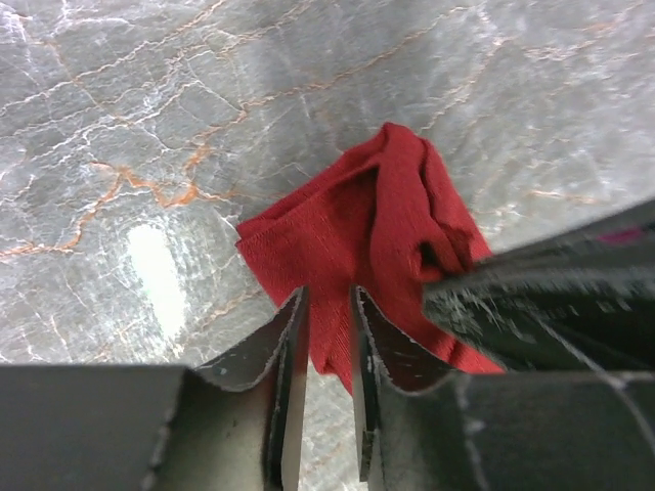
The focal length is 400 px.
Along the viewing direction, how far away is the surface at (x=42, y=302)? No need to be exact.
16 cm
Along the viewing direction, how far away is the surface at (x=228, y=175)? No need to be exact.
17 cm
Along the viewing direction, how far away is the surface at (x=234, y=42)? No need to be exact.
16 cm
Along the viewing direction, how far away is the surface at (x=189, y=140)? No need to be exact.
16 cm
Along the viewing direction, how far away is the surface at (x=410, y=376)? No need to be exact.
7 cm
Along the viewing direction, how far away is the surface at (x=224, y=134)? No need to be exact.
16 cm
